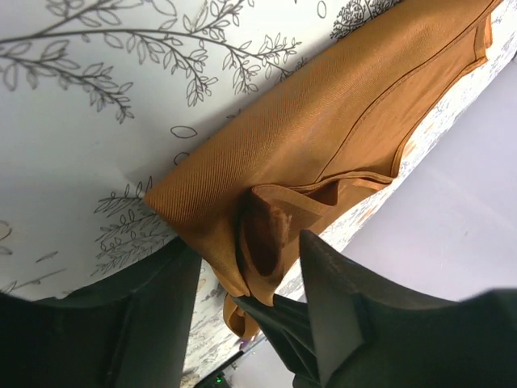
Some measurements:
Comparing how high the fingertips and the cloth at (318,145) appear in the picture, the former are lower.
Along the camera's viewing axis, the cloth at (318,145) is 169 millimetres out.
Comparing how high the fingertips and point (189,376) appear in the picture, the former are higher.
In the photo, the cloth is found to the right of the gripper.
